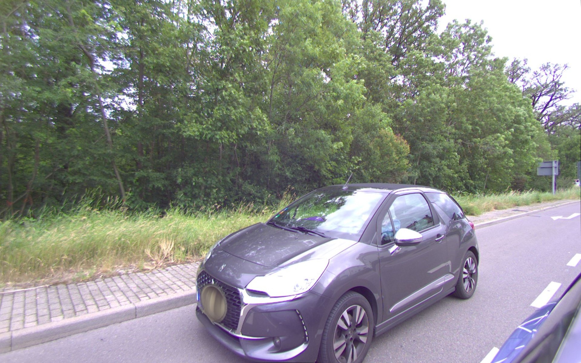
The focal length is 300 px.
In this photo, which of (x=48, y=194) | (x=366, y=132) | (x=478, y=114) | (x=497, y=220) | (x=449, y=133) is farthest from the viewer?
(x=478, y=114)

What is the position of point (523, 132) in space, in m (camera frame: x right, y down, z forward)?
(21.12, -3.90, 26.75)

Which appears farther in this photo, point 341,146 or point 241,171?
point 241,171

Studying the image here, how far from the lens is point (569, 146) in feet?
147

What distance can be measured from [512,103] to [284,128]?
2407 centimetres

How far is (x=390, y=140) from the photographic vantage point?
16.8m

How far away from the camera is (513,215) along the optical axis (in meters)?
12.9

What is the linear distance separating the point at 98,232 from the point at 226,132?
6048mm

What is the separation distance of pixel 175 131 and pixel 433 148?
1720cm

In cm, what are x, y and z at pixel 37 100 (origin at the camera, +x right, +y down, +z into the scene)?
(-696, -209, 839)

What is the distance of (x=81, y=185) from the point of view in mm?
12657

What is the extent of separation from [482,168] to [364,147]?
1759 cm

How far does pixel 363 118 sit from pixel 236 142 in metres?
8.81

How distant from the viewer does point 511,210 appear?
49.9 feet

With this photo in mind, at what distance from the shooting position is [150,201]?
12264 millimetres

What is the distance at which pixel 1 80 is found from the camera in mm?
8251

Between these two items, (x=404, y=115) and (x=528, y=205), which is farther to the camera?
(x=404, y=115)

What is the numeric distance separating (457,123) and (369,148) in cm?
1115

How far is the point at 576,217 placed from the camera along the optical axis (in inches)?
534

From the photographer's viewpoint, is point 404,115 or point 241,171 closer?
point 241,171

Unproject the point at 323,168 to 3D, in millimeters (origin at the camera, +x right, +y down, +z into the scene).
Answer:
(1888, -476, 15217)

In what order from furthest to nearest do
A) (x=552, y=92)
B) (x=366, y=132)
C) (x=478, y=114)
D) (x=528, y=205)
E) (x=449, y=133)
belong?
(x=552, y=92) > (x=478, y=114) > (x=449, y=133) > (x=528, y=205) > (x=366, y=132)

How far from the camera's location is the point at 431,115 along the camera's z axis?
21286 millimetres
